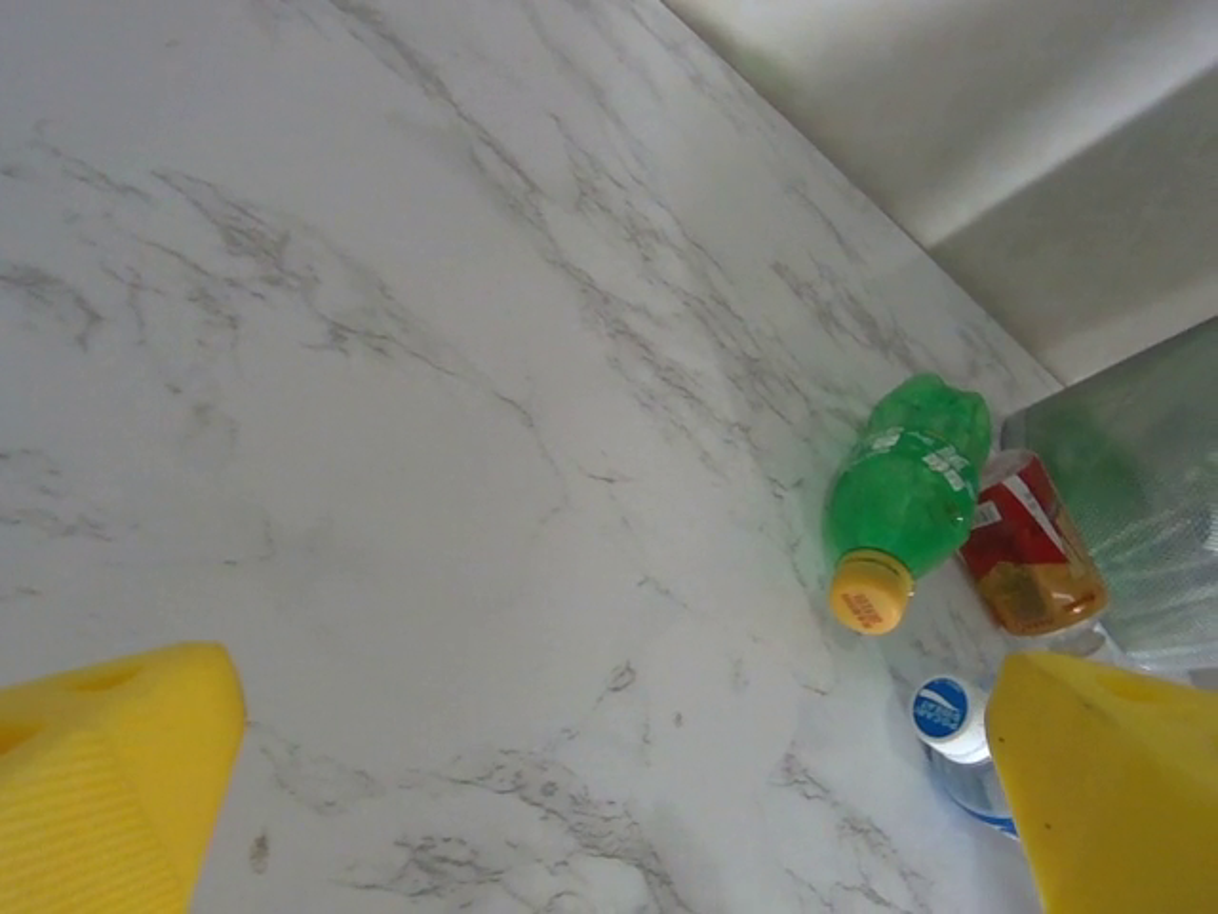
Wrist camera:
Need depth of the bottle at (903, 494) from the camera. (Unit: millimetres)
323 mm
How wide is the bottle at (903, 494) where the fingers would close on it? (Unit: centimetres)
6.1 cm
